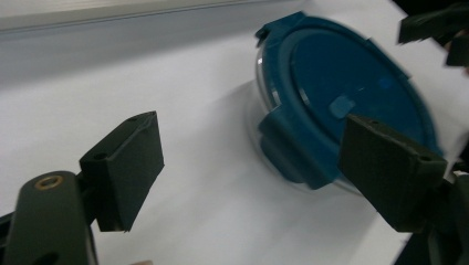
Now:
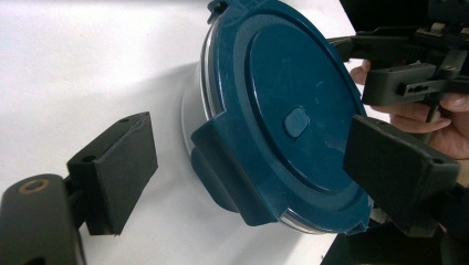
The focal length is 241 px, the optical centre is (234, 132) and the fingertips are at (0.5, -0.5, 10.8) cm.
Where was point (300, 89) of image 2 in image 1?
[341, 81]
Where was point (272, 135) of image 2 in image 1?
[320, 119]
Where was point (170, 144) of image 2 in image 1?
[240, 144]
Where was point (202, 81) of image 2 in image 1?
[260, 89]
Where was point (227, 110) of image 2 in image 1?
[280, 104]
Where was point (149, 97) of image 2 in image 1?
[219, 113]
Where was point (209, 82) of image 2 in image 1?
[265, 88]
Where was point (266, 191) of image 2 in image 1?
[320, 160]
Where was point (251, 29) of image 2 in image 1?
[291, 43]
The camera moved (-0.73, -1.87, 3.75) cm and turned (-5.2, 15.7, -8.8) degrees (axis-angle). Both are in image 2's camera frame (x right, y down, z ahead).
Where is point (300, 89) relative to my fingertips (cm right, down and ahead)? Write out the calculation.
Match in image 1: (341, 81)
Lens distortion: small
Without the rotation = (341, 81) rotated by (5.2, -15.7, 8.8) degrees = (278, 74)
Disparity in x = 278 - 300 = -22 px
Pixels from centre = 278 - 234 = 44 px
Depth = (focal length · move right - pixels from centre · move ahead) / disparity = (241 · (-0.73) - 44 · 3.75) / (-22) = (-175.93 - 165) / (-22) = -340.93 / (-22) = 15.5 cm
Right of the camera = (x - centre x) · depth / focal length = (300 - 234) · 15.5 / 241 = 4.2 cm
Down from the camera = (y - centre y) · depth / focal length = (89 - 132) · 15.5 / 241 = -2.8 cm
Offset = (right, down, depth) - fingertips = (4.2, -2.8, 15.5) - (0.5, -0.5, 10.8) = (3.7, -2.3, 4.7) cm
Between the fingers? no
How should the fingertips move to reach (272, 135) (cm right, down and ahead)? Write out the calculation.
Match in image 1: (320, 119)
Lens distortion: small
Without the rotation = (320, 119) rotated by (5.2, -15.7, 8.8) degrees = (254, 106)
Disparity in y = 106 - 135 = -29 px
Pixels from centre = 106 - 132 = -26 px
Depth = (focal length · move down - pixels from centre · move ahead) / disparity = (241 · (-1.87) - (-26) · 3.75) / (-29) = (-450.67 - (-97.5)) / (-29) = -353.17 / (-29) = 12.2 cm
Right of the camera = (x - centre x) · depth / focal length = (272 - 234) · 12.2 / 241 = 1.9 cm
Down from the camera = (y - centre y) · depth / focal length = (135 - 132) · 12.2 / 241 = 0.2 cm
Offset = (right, down, depth) - fingertips = (1.9, 0.2, 12.2) - (0.5, -0.5, 10.8) = (1.4, 0.7, 1.4) cm
Between the fingers? maybe
